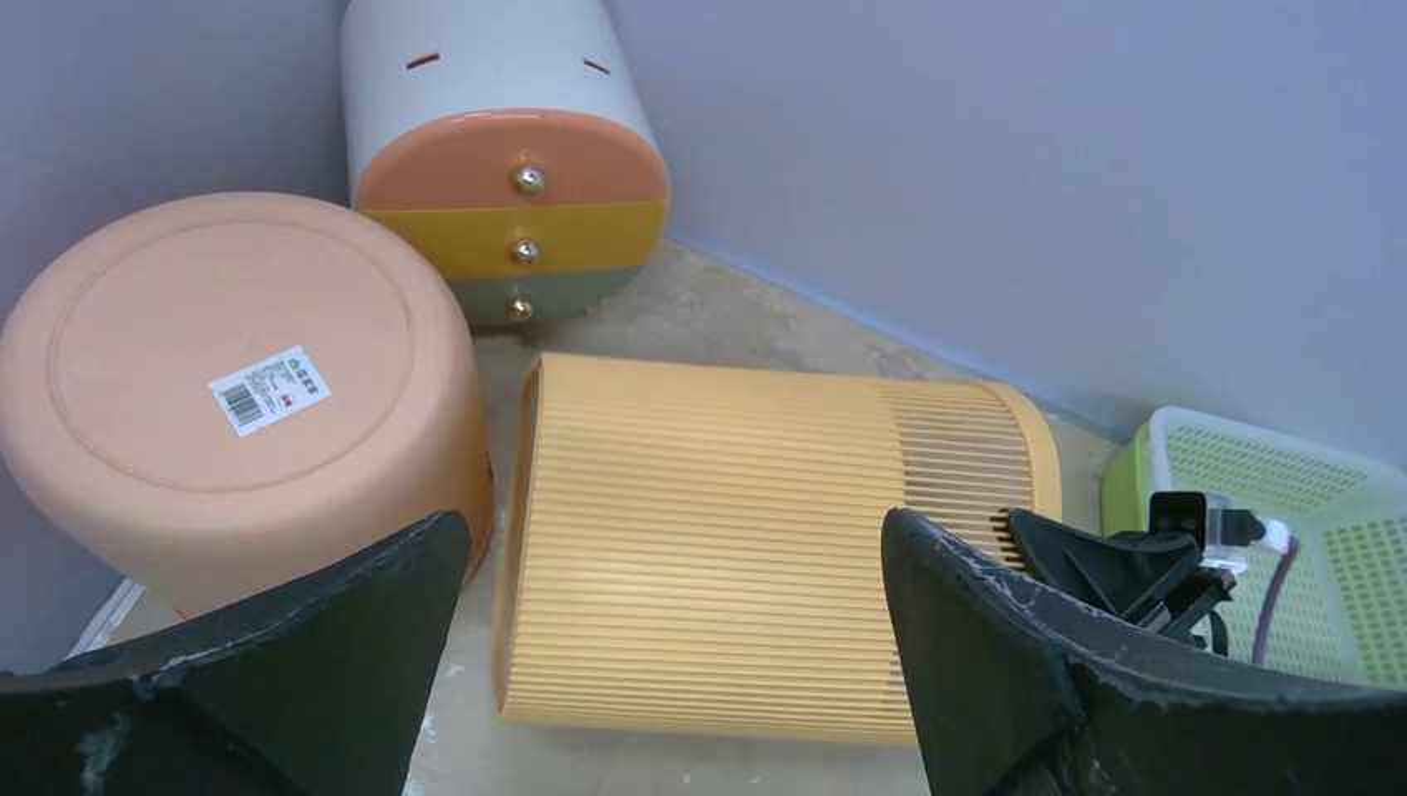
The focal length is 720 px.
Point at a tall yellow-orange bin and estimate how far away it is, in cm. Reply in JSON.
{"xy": [710, 480], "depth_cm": 37.8}
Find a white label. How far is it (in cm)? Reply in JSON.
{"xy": [276, 388], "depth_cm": 34.0}
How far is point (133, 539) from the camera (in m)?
0.30
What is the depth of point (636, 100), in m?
0.53
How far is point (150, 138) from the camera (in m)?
0.39
